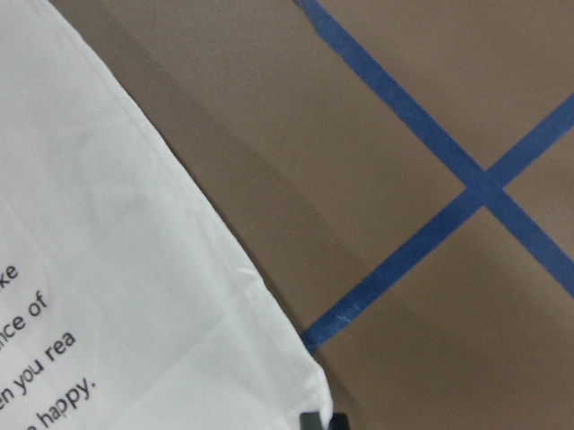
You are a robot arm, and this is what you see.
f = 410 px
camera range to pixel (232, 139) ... 19.5 cm
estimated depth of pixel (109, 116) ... 20.2 cm
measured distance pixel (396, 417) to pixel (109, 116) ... 19.2 cm
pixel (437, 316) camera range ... 17.8 cm
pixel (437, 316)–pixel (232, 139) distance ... 12.1 cm
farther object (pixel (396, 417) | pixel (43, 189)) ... pixel (43, 189)
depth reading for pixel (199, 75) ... 19.9 cm
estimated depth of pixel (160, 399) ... 19.3 cm
